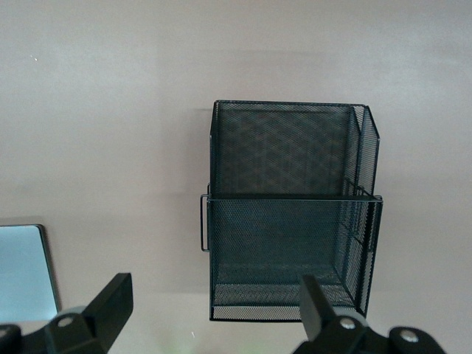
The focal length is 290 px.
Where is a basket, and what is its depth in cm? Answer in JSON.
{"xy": [287, 214], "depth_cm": 55.8}
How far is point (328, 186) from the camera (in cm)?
54.6
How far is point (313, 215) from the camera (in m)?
0.558
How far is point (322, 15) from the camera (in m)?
0.481
